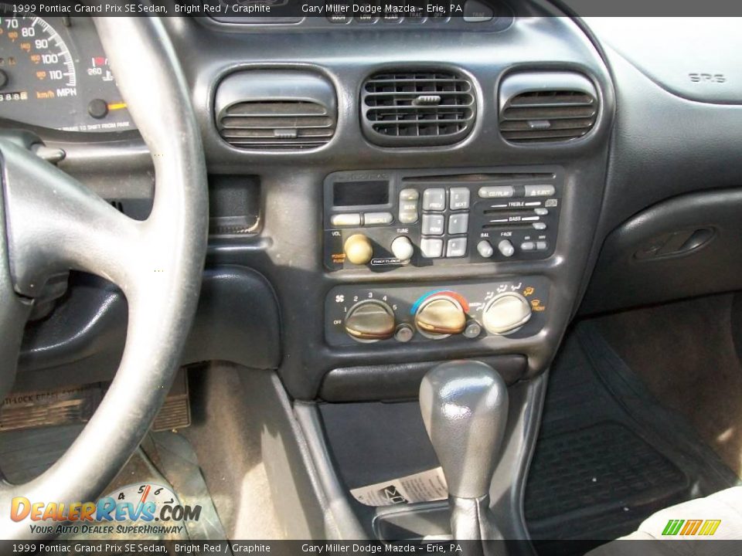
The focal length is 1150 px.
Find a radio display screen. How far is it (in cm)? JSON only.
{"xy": [360, 193], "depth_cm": 97.1}
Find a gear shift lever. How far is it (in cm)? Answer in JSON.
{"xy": [466, 438], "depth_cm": 90.6}
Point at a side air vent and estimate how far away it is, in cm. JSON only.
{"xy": [276, 110], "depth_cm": 91.2}
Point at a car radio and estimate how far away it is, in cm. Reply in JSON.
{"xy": [440, 218], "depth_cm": 98.8}
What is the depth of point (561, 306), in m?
1.086
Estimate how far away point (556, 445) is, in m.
1.261
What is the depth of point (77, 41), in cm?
90.2
